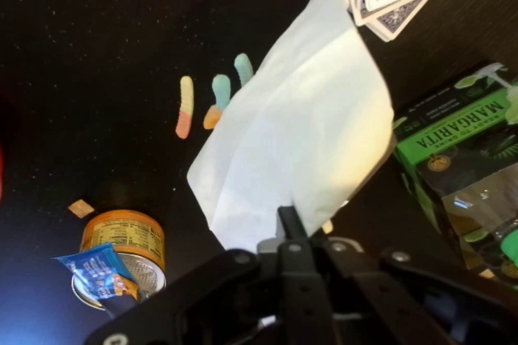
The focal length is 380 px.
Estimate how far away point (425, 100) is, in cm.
34.6
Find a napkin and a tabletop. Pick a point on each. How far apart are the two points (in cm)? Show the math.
Napkin: pixel (299, 128), depth ≈ 16.3 cm
Tabletop: pixel (16, 308), depth ≈ 45.5 cm
Gap across the image ≈ 33.5 cm
Depth gap = 45.5 − 16.3 = 29.2 cm
Total distance = √(gap across the image² + depth gap²) = √(33.5² + 29.2²) = 44.4 cm
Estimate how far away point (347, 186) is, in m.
0.156
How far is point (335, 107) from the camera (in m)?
0.156
